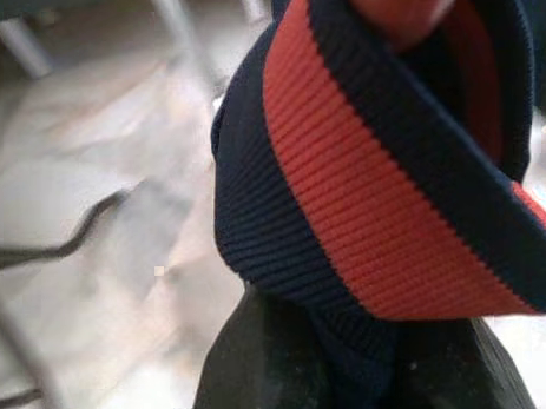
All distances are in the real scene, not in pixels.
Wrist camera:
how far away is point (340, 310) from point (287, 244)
0.4 inches
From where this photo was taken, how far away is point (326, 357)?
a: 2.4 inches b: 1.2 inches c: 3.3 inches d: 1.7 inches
a
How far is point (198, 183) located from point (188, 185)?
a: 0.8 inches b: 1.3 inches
a
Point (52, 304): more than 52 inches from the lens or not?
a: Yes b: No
b
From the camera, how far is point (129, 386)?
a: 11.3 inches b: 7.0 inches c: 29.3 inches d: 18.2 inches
c
